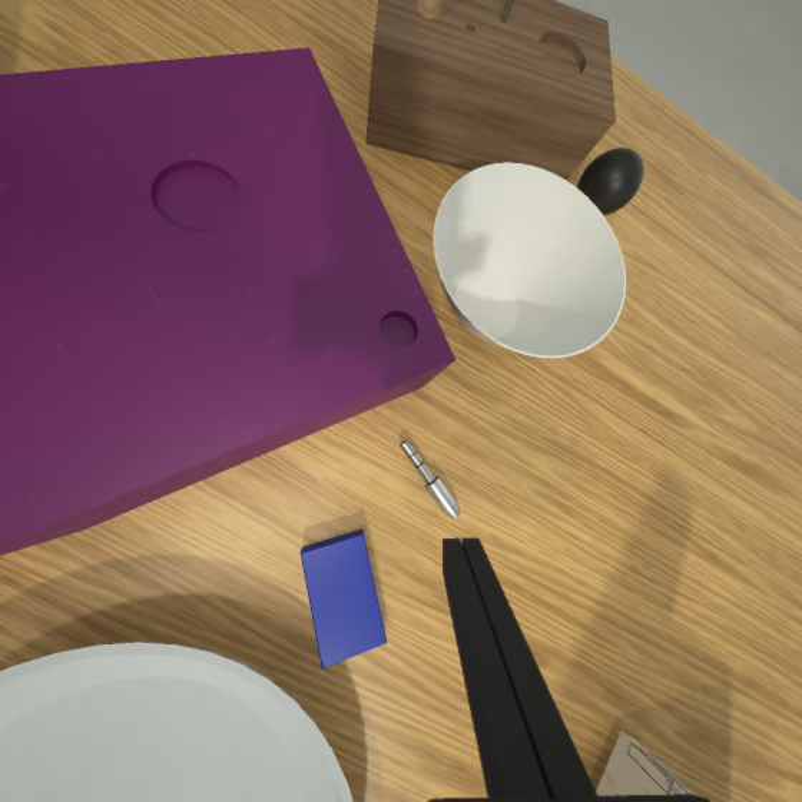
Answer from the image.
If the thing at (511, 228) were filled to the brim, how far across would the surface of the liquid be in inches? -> around 4 in
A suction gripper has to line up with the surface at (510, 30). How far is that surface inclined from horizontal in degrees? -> around 0 degrees
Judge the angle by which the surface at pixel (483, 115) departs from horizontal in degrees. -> around 90 degrees
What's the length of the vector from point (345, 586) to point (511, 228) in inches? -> around 9 in
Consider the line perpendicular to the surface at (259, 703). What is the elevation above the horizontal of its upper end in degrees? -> around 55 degrees
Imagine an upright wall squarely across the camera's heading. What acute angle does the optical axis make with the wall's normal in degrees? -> around 75 degrees
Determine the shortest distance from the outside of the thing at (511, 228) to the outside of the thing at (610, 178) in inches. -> around 3 in
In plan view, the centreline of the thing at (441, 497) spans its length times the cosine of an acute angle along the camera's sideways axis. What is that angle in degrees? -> around 53 degrees
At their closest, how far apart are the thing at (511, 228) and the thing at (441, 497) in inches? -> around 3 in
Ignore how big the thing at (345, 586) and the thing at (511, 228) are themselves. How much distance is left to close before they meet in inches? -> around 5 in
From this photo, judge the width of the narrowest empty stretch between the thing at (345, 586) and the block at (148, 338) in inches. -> around 2 in
